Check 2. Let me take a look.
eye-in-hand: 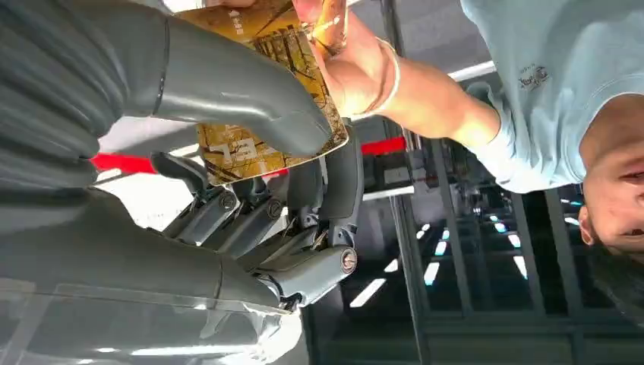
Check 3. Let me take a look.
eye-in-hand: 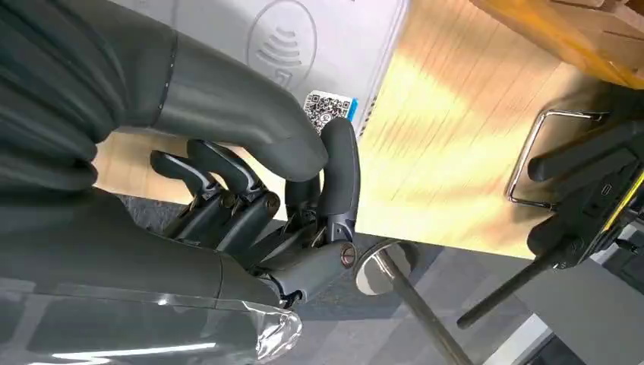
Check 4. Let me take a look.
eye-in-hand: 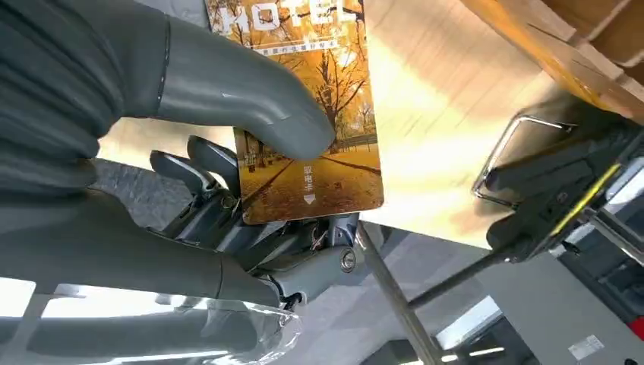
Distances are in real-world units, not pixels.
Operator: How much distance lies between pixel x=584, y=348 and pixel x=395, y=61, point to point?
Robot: about 0.94 meters
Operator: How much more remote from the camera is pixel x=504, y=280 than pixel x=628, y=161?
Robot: about 0.71 meters
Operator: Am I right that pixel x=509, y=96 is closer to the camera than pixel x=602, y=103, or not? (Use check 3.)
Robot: yep
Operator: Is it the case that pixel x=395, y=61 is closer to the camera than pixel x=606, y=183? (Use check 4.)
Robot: yep
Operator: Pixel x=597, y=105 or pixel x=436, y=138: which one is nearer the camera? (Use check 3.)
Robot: pixel x=436, y=138
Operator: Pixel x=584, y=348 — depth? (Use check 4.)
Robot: about 0.77 meters
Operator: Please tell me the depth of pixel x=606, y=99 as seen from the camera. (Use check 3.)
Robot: about 0.28 meters
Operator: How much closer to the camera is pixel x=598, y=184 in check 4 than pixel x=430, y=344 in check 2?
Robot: 3.04 meters
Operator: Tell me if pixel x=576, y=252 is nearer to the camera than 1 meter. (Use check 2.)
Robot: nope
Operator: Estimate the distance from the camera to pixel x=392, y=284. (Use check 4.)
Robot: about 1.49 meters
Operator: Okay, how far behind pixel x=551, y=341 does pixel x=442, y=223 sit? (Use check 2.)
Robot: about 0.68 meters
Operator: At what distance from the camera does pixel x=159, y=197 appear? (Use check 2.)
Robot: about 3.05 meters
